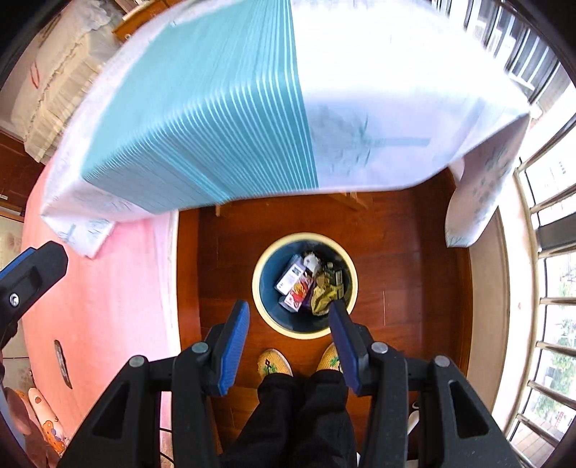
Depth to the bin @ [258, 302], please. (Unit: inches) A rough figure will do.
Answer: 20 in, roughly.
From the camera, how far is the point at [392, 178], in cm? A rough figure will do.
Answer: The point at [392, 178] sits about 19 cm away.
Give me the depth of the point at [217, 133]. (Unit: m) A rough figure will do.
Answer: Somewhere near 0.13 m.
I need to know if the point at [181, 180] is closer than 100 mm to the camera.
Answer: no
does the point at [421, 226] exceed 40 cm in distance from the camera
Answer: yes
